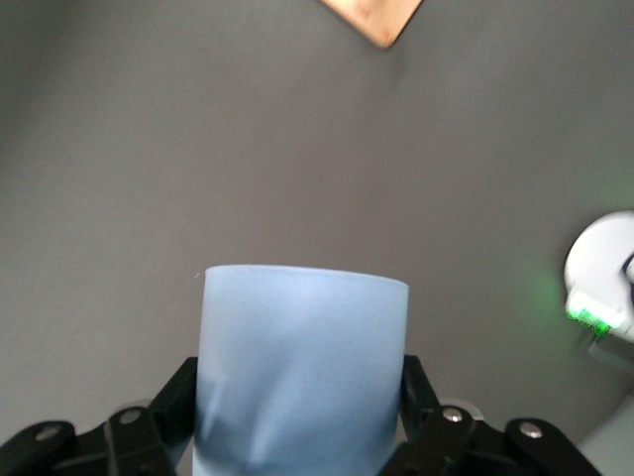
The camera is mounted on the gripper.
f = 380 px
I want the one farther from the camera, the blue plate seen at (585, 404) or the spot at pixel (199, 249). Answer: I don't see any blue plate in this image.
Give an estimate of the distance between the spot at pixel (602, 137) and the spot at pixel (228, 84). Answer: Roughly 52.4 centimetres
